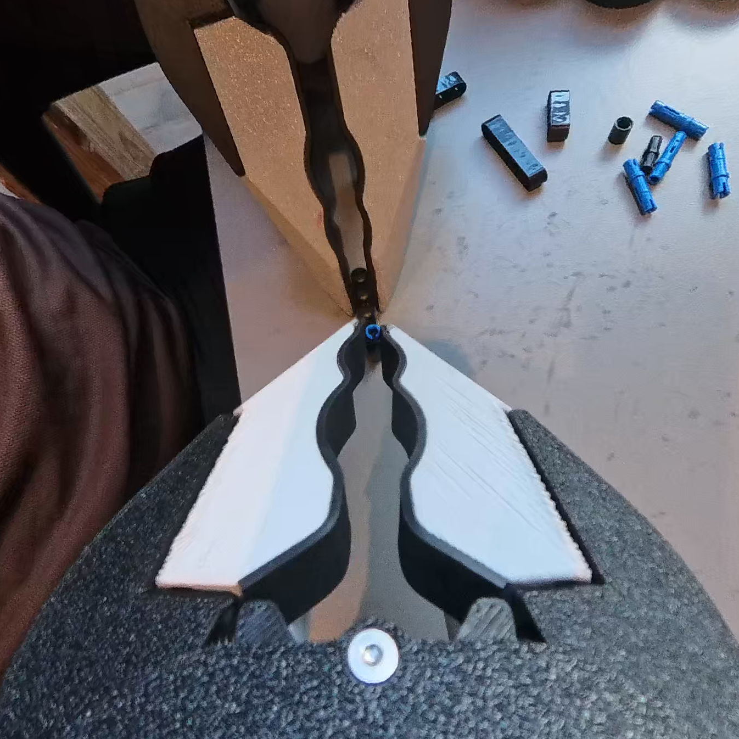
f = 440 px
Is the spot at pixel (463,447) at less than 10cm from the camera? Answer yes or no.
Yes.
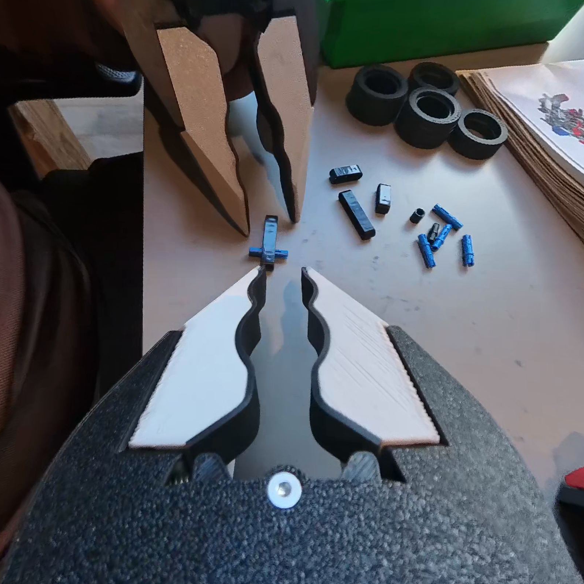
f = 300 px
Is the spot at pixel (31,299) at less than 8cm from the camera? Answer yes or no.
No.
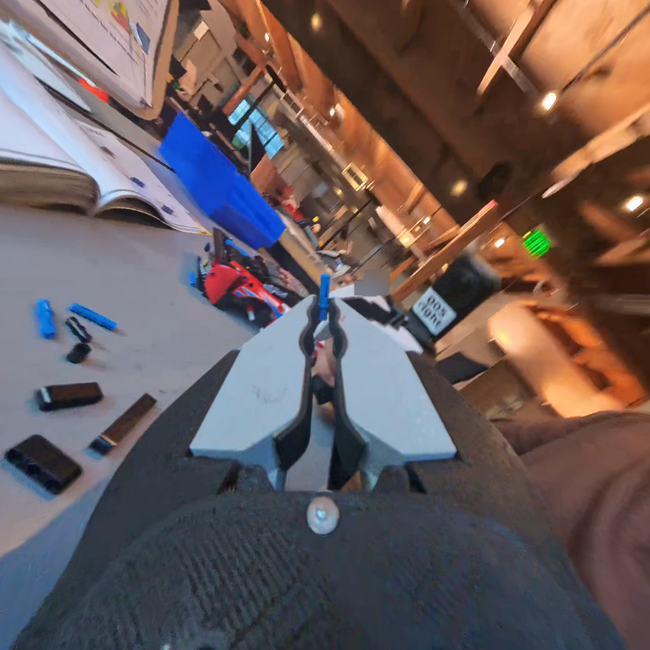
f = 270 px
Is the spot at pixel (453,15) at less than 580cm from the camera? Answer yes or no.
Yes.
